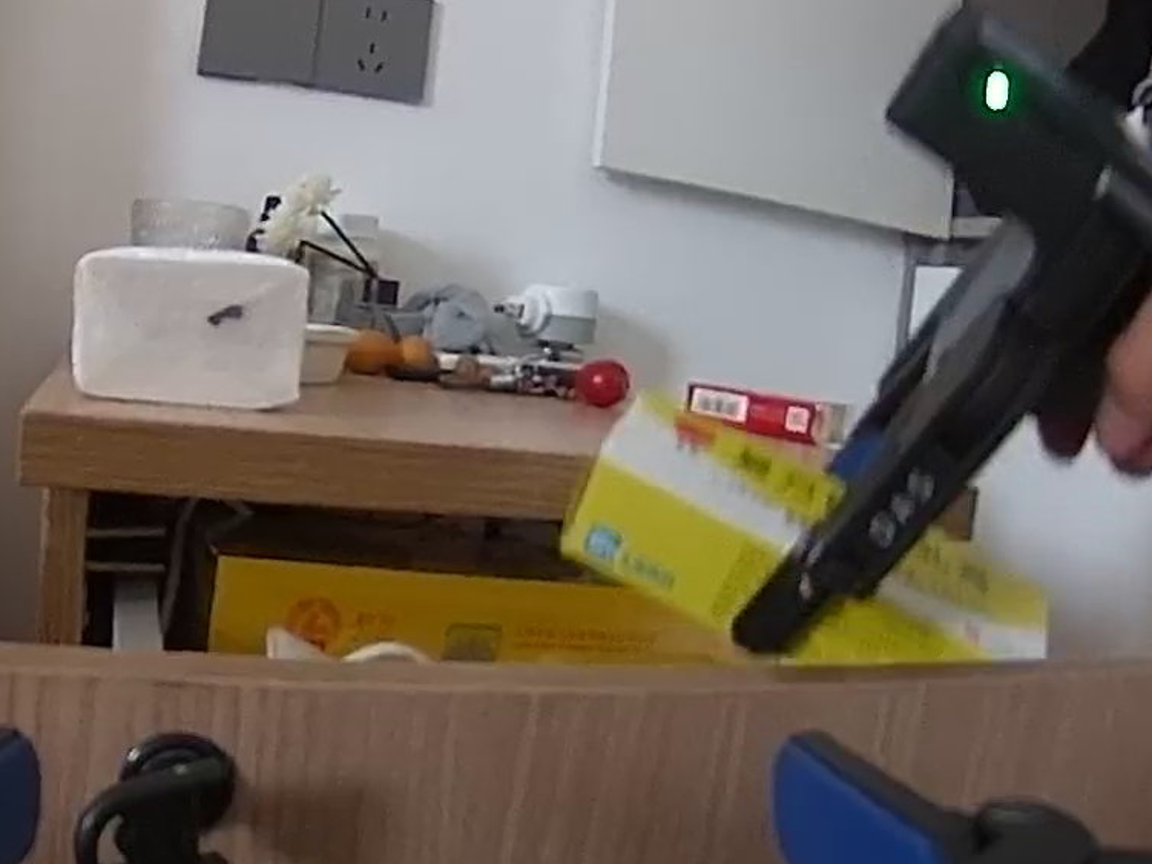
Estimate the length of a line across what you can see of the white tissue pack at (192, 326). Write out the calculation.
Real span ≈ 8.9 cm
Edges: (74, 318), (304, 335)
Span in pixels = sqrt((304 - 74)^2 + (335 - 318)^2) = 231 px
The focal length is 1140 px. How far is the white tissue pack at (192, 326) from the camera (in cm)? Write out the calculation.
Distance from the camera = focal length * real span / span in pixels = 1140 * 8.9 / 231 = 43.9 cm
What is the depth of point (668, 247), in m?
0.913
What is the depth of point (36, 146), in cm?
77.2
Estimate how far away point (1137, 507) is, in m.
0.701
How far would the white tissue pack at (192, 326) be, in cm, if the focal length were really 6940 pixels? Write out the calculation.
Distance from the camera = focal length * real span / span in pixels = 6940 * 8.9 / 231 = 267.4 cm
